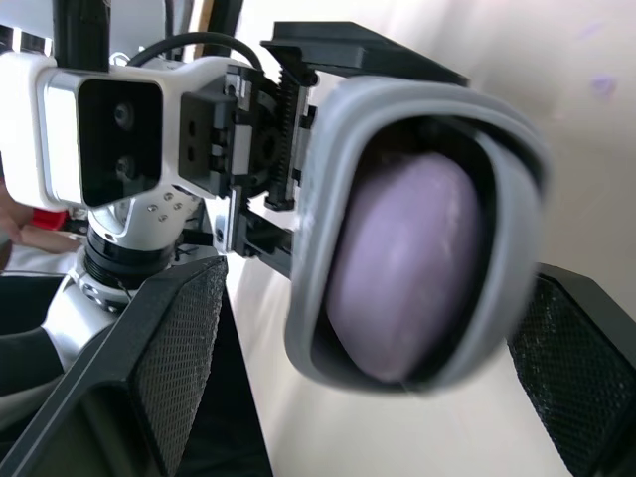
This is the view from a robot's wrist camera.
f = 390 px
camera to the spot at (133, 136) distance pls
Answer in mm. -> 135 mm
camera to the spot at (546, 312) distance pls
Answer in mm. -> 73 mm
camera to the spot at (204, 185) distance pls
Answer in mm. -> 160 mm
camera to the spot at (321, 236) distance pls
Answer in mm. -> 67 mm
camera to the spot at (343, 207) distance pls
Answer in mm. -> 66 mm
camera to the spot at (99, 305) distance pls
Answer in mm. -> 300 mm
